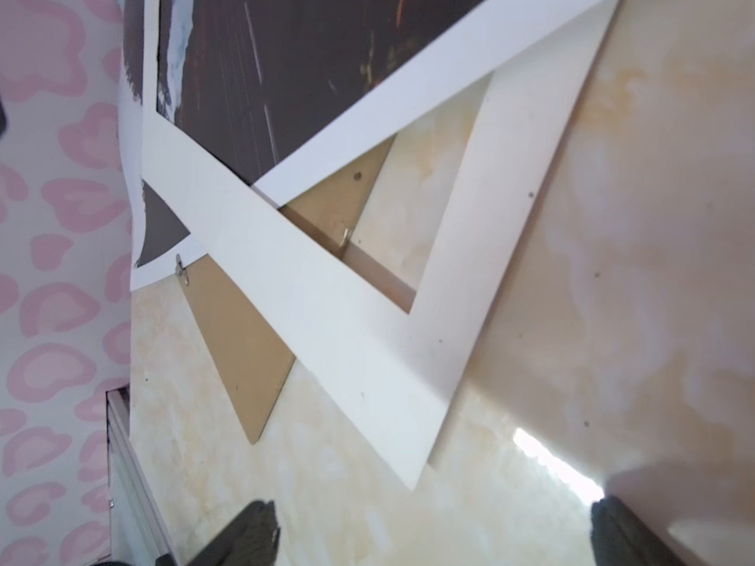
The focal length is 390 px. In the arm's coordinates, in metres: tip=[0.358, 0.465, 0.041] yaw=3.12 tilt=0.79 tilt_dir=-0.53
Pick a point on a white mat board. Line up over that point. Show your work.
White mat board: at (359, 371)
Going straight down, the gripper lands at: (496, 467)
Offset right in the picture ~ -0.061 m
Offset up in the picture ~ 0.016 m
Picture right, in the arm's axes = (cos(yaw), sin(yaw)) = (cos(3.12), sin(3.12)) = (-1.000, 0.022)
Picture up, in the arm's axes = (-sin(yaw), cos(yaw)) = (-0.022, -1.000)
Move = offset right * picture right + offset up * picture up = -0.061 * (-1.000, 0.022) + 0.016 * (-0.022, -1.000) = (0.061, -0.017) m
Goal = tip + move = (0.358, 0.465) + (0.061, -0.017) = (0.419, 0.448) m
Length of the move = sqrt(0.061**2 + (-0.017)**2) = 0.063 m
Lined up before the move (within 0.02 m)? 0.063 >= 0.02, so no
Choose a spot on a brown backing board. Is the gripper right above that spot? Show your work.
Brown backing board: at (244, 341)
Going straight down, the gripper lands at: (496, 467)
Offset right in the picture ~ -0.159 m
Offset up in the picture ~ 0.014 m
Picture right, in the arm's axes = (cos(yaw), sin(yaw)) = (cos(3.12), sin(3.12)) = (-1.000, 0.022)
Picture up, in the arm's axes = (-sin(yaw), cos(yaw)) = (-0.022, -1.000)
Move = offset right * picture right + offset up * picture up = -0.159 * (-1.000, 0.022) + 0.014 * (-0.022, -1.000) = (0.159, -0.017) m
Goal = tip + move = (0.358, 0.465) + (0.159, -0.017) = (0.517, 0.448) m
Length of the move = sqrt(0.159**2 + (-0.017)**2) = 0.160 m
Lined up (within 0.02 m)? 0.160 >= 0.02, so no
